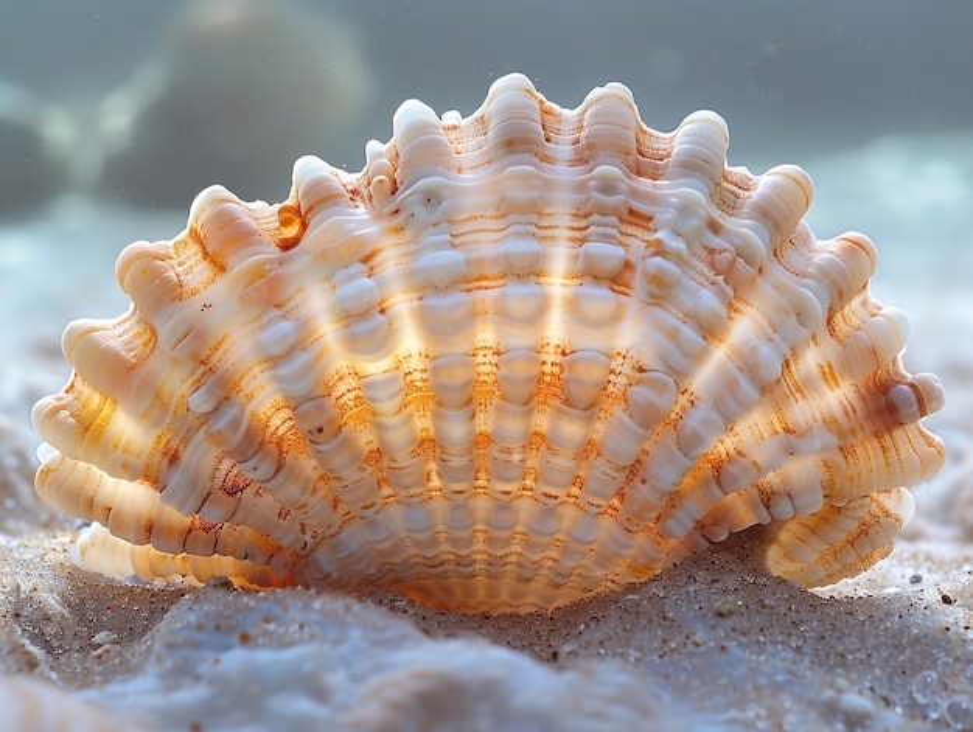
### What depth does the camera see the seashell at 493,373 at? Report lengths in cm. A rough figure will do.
9 cm.

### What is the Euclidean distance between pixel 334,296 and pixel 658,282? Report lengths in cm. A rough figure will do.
2 cm.

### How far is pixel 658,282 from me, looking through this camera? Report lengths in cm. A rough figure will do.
9 cm.

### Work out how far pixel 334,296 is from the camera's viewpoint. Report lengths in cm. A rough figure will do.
9 cm.

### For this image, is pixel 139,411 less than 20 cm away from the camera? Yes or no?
Yes.

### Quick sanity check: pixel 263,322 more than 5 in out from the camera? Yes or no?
No.

